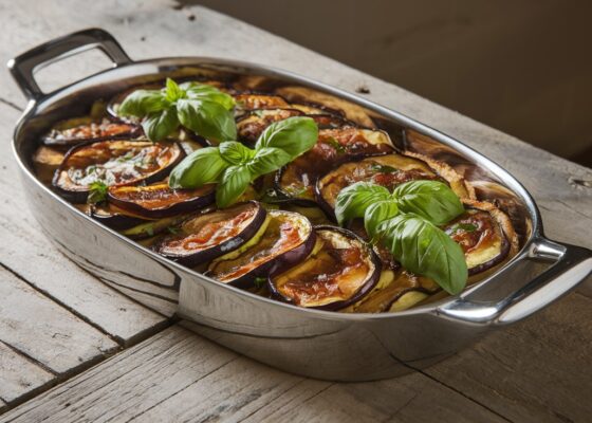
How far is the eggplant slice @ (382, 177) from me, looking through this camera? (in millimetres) roughly 760 millimetres
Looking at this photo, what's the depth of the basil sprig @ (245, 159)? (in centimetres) roughly 73.9 centimetres
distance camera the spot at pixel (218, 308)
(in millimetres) roughly 656 millimetres
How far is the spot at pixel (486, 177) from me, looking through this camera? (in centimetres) roughly 76.2 centimetres
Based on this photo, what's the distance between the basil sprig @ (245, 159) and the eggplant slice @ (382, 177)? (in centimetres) roughly 8.1 centimetres
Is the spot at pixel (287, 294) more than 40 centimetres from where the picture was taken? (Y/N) Y
